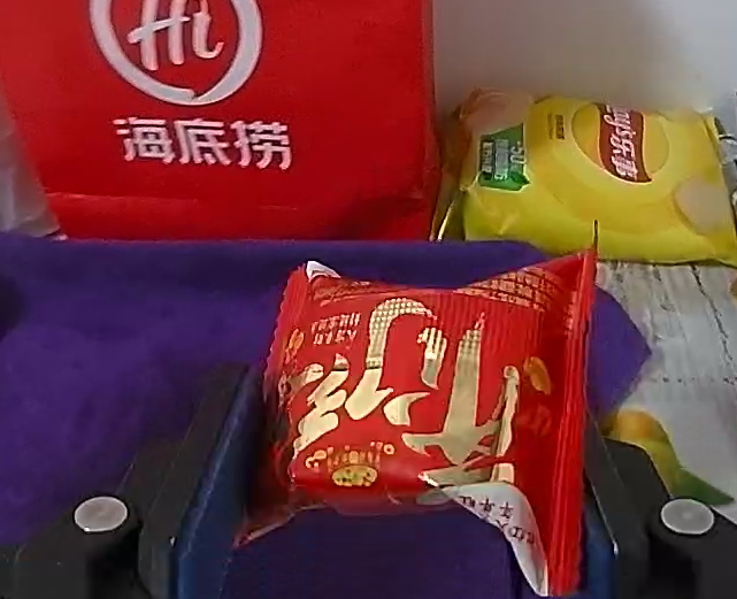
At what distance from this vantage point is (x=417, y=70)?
11.46 inches

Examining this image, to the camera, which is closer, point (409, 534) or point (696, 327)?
point (409, 534)

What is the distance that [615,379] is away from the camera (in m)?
0.31

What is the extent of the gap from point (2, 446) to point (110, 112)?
17.9cm

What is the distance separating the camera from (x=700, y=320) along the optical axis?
1.140 ft

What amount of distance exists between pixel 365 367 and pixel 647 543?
0.147ft

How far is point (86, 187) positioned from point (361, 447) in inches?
13.19

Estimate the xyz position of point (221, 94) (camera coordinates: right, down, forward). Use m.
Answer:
(-0.069, -0.093, 0.313)

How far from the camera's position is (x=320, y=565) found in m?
0.28

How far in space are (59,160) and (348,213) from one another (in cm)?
16.6

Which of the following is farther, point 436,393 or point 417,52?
point 417,52

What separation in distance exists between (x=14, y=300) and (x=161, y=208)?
0.11 meters

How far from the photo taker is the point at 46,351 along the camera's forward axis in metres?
0.36

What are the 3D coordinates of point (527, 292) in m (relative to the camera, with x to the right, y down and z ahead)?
(0.023, -0.001, 0.100)

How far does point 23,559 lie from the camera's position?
68mm

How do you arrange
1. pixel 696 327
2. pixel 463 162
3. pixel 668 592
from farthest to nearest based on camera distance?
pixel 463 162 → pixel 696 327 → pixel 668 592

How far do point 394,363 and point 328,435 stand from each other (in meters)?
0.01

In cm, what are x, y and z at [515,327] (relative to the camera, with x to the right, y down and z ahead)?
(2.0, 0.4, 9.7)

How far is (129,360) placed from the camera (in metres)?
0.36

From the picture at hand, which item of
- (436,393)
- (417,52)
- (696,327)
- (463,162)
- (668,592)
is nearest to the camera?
(668,592)

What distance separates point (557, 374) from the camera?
0.09 metres

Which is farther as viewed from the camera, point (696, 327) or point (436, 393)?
point (696, 327)

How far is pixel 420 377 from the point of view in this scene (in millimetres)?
95
